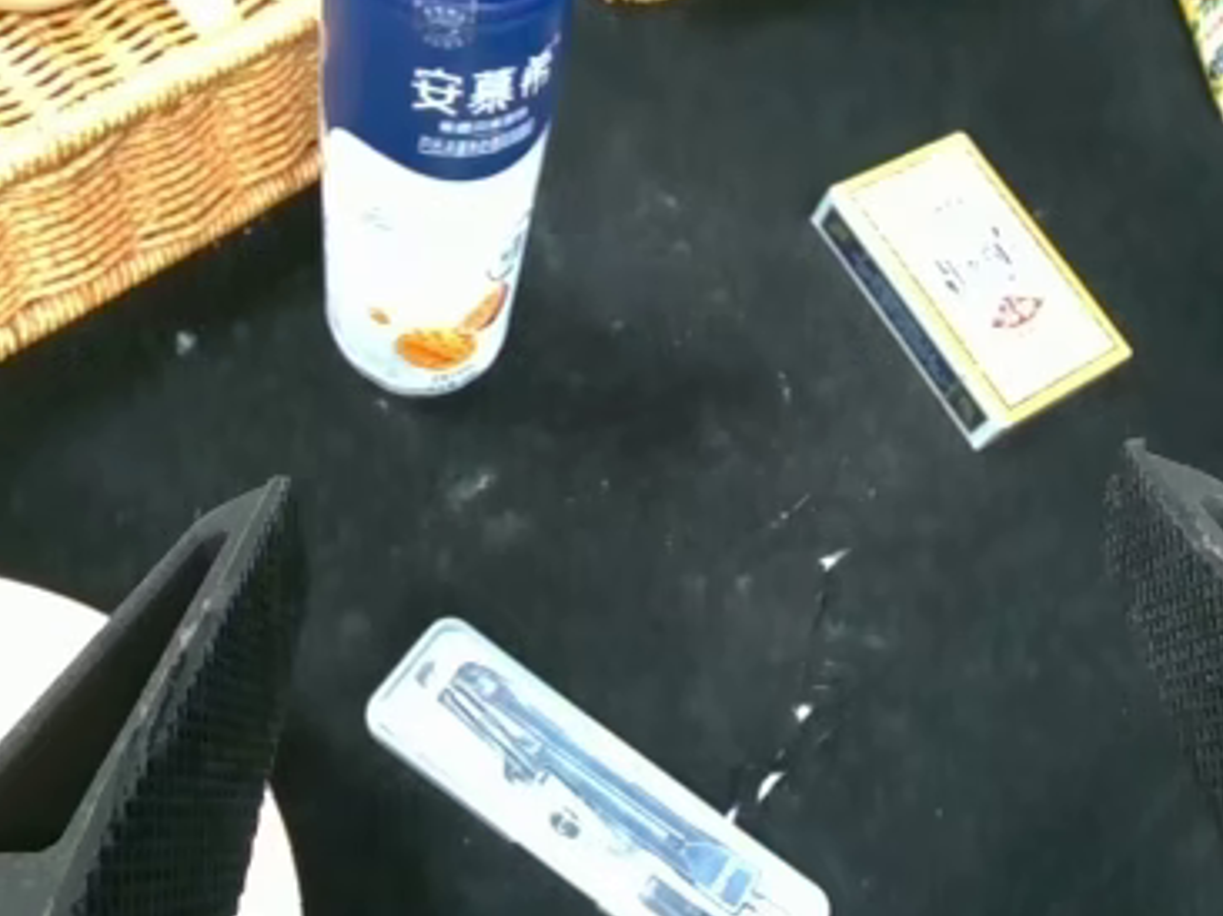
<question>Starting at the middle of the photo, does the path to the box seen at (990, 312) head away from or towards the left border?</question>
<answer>away from</answer>
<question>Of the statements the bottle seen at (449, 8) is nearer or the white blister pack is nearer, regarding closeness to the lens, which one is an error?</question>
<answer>the white blister pack is nearer</answer>
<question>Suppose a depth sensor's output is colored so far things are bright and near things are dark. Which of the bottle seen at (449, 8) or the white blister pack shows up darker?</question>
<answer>the bottle</answer>
